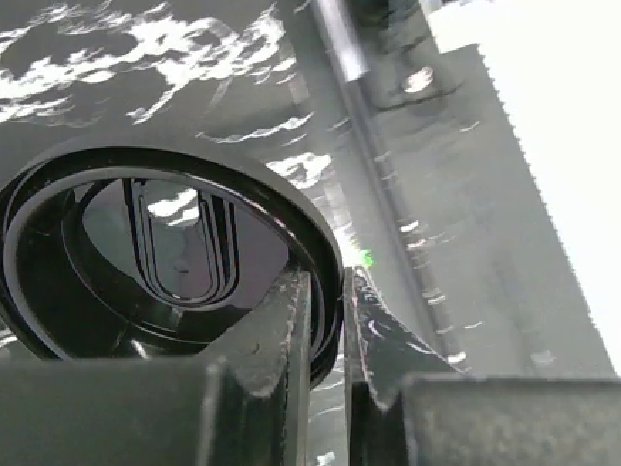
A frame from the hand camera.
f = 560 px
- From the camera's viewpoint, is the surface at (493,245) closer in than the surface at (255,354)?
1: No 2: Yes
- 1
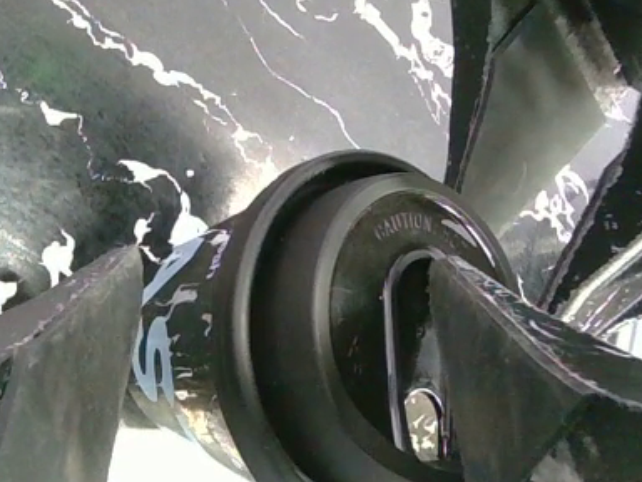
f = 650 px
- From the camera's viewpoint, is the surface at (102,397) closer in than the surface at (224,94)?
1: No 2: Yes
- 2
